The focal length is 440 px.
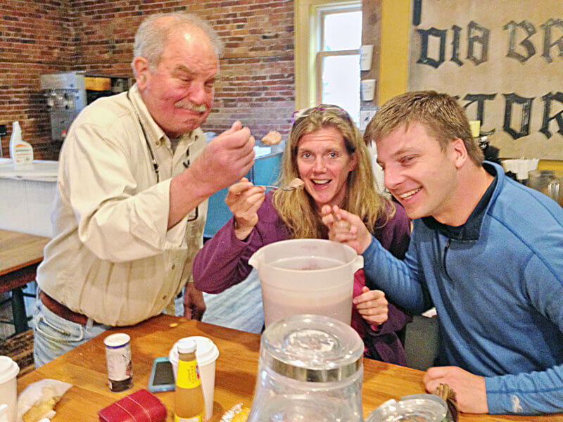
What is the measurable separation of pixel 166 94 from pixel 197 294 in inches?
31.2

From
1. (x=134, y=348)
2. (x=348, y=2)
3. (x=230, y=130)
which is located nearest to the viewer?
(x=230, y=130)

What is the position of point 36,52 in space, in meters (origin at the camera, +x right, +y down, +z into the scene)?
(-3.79, -2.45, 6.85)

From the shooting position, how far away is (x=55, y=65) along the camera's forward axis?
718 centimetres

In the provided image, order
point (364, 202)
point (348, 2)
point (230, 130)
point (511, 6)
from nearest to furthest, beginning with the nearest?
point (230, 130) < point (364, 202) < point (511, 6) < point (348, 2)

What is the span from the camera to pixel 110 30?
23.1 feet

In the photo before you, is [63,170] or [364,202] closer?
[63,170]

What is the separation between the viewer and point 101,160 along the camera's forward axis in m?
1.24

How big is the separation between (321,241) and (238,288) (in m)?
3.07

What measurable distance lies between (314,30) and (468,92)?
10.6ft

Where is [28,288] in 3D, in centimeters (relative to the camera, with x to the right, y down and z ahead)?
(-202, 62, 354)

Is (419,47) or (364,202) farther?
(419,47)

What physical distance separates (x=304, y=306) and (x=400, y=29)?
2.75m

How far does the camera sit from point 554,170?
2.97 metres

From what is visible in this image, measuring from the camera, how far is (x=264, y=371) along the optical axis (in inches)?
26.6

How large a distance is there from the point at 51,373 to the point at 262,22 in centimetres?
570

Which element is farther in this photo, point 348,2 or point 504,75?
point 348,2

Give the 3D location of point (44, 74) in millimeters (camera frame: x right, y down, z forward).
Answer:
(-3701, -2139, 6938)

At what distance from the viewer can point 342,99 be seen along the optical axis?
233 inches

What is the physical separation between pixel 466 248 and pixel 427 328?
41 centimetres

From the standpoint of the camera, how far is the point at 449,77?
10.2 feet

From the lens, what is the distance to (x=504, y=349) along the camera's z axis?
47.6 inches

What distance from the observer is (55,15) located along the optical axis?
7.09 meters
